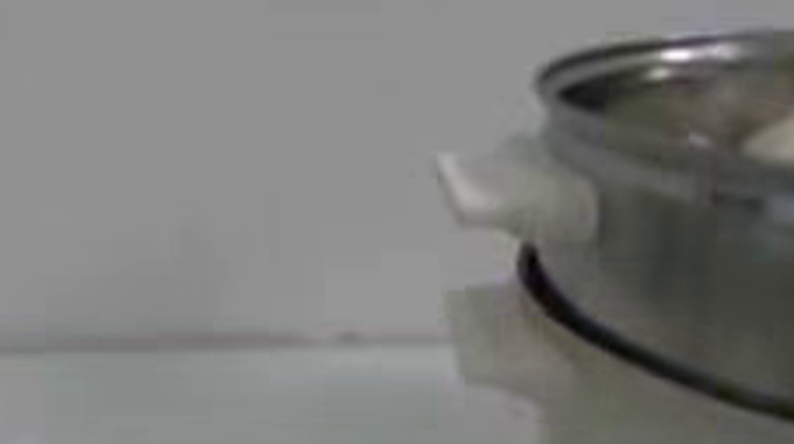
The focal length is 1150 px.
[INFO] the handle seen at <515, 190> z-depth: 14.9 inches
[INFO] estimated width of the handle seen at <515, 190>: 1.9 inches
